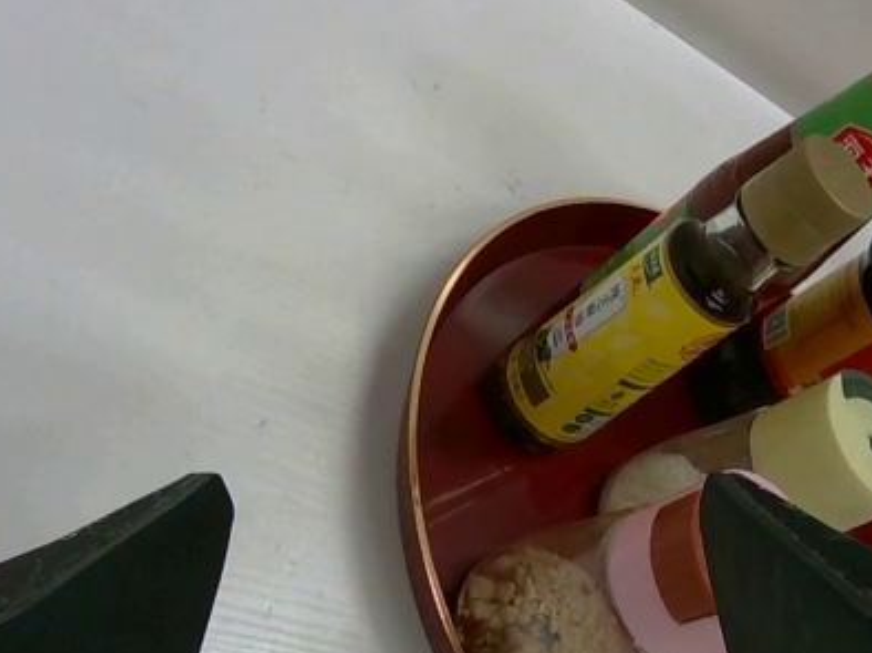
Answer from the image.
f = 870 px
What is the remaining forward travel for the fingers to reach the small bottle located at [596, 357]?
=> 109 mm
By how much, and which way, is the small bottle located at [596, 357] off to the side of the gripper?
=> 40 mm right
